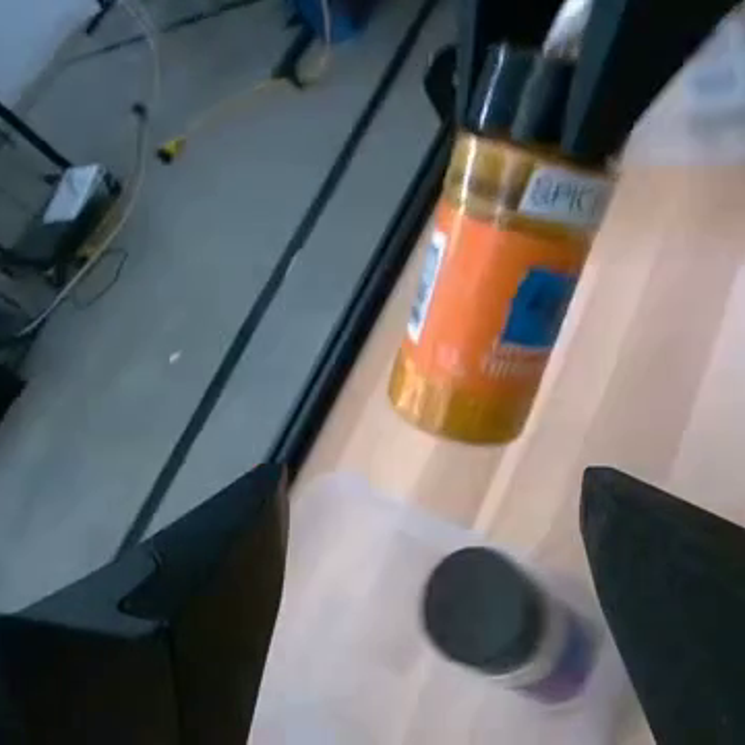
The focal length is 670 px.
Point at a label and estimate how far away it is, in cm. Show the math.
Pixel: (565, 197)
Edge pixels: (526, 187), (605, 206)
Apparent size = √((605 − 526)² + (206 − 187)²) = 81 px
True size ≈ 2.2 cm
Depth = focal length × true size ÷ apparent size = 670 × 2.2 ÷ 81 = 18.2 cm
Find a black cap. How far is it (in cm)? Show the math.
Pixel: (483, 609)
Edge pixels: (427, 587), (542, 633)
Apparent size = √((542 − 427)² + (633 − 587)²) = 124 px
True size ≈ 4.7 cm
Depth = focal length × true size ÷ apparent size = 670 × 4.7 ÷ 124 = 25.4 cm
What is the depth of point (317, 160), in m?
2.68
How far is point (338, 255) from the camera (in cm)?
229.4
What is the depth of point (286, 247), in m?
2.46
